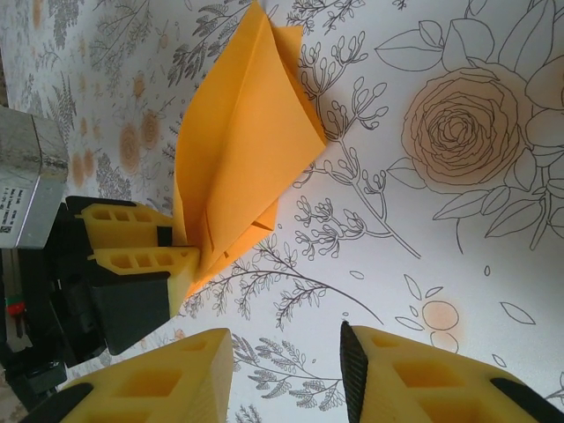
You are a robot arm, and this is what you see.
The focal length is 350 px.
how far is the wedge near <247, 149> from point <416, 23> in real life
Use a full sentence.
Between point <416, 23> and the wedge near <247, 149>, the distance is 93mm.
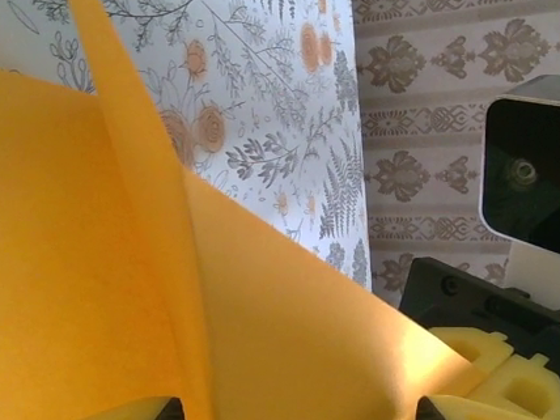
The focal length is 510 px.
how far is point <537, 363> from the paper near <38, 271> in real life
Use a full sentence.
Between the paper near <38, 271> and point <537, 363>, the distance is 154mm.
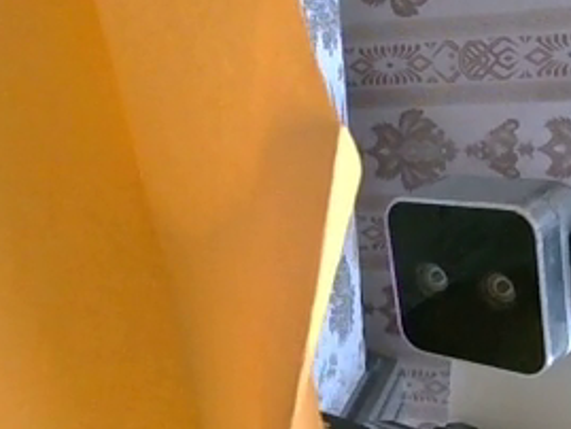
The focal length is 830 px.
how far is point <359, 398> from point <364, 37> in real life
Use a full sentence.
Between point <364, 37> and point <359, 398>, the distance is 282mm.
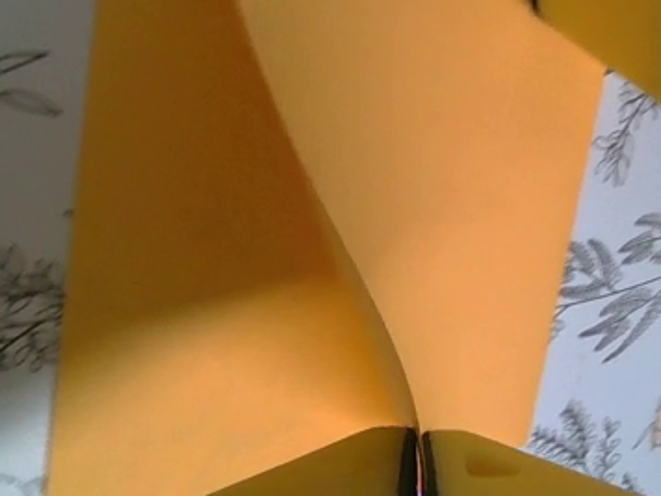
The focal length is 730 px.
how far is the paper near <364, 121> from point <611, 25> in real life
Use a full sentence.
Between point <611, 25> and the paper near <364, 121>, the distance is 43mm.
